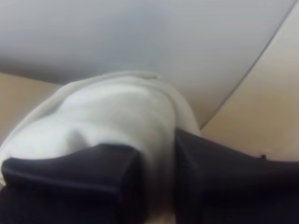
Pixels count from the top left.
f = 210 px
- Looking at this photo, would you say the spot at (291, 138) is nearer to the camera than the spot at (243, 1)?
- no
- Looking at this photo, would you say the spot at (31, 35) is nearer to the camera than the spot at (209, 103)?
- yes
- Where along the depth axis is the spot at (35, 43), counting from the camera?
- 392 mm
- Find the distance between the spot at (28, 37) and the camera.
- 379 mm
